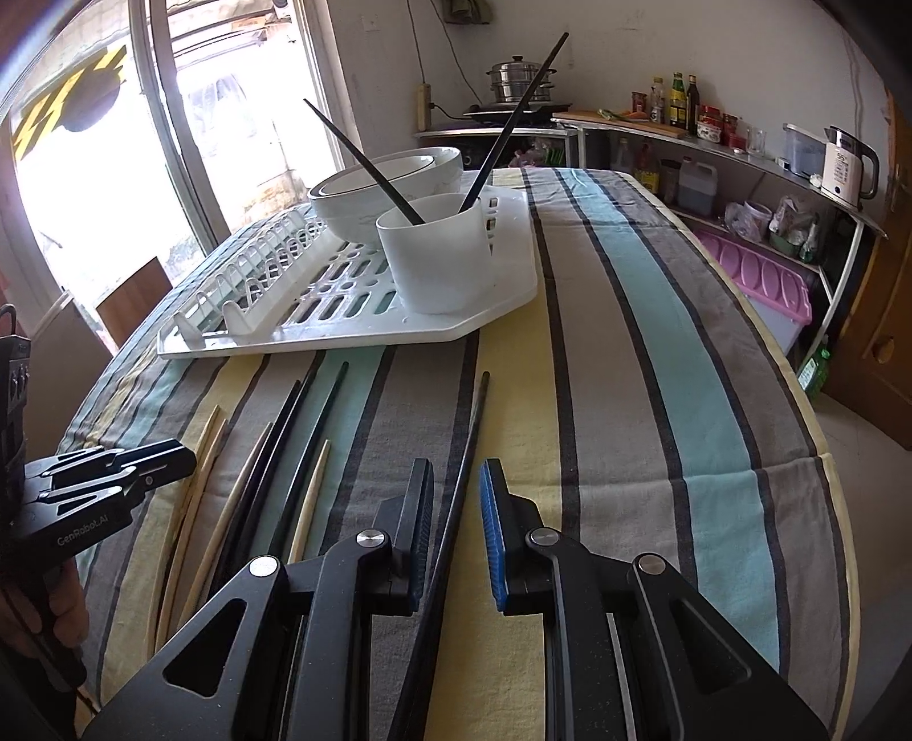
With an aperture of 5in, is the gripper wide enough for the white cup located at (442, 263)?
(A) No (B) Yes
B

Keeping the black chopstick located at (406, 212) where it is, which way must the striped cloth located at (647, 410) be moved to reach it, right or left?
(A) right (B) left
B

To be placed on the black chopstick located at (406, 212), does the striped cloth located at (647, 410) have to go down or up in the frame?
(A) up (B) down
A

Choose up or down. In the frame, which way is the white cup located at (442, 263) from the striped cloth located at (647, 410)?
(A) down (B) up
B

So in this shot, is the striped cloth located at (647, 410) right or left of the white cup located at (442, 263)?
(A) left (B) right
B

